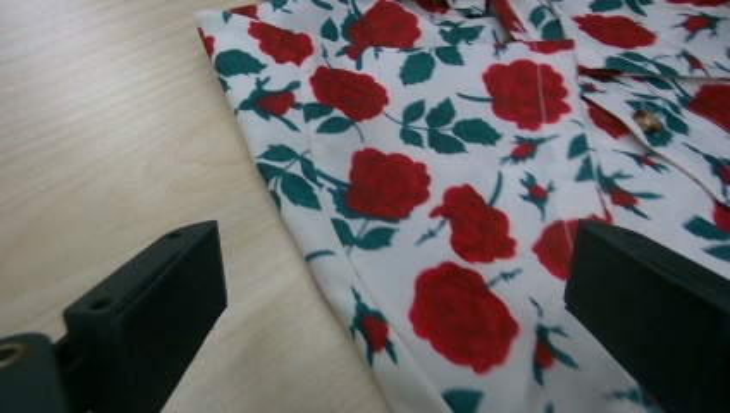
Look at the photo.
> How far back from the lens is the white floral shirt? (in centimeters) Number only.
14.5
